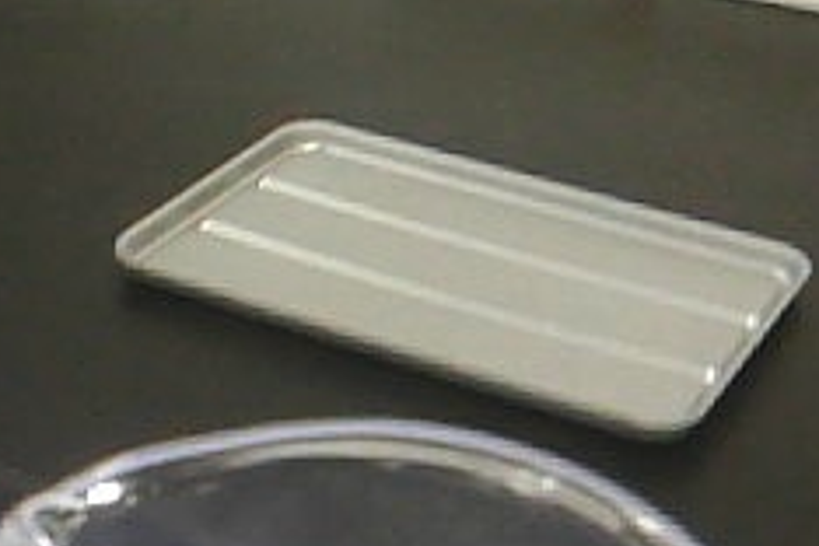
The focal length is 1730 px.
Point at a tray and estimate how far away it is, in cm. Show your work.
Location: (603, 309)
Endpoints: (181, 194), (751, 350)
Apparent span = sqrt((751 - 181)^2 + (350 - 194)^2) = 591 px
Physical span: about 23.7 cm
Distance from the camera = focal length * physical span / apparent span = 1730 * 23.7 / 591 = 69.4 cm
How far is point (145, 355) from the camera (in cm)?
62.5
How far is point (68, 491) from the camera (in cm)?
12.2
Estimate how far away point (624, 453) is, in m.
0.574
